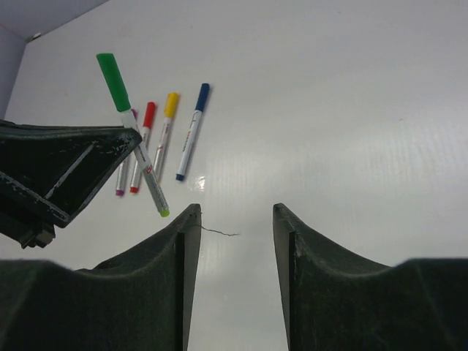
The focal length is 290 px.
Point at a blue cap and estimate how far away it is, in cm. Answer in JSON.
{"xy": [205, 87], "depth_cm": 40.0}
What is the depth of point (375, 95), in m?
0.298
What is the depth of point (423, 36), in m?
0.293
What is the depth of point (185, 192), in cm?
37.4
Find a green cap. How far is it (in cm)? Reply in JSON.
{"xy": [106, 60], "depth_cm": 19.7}
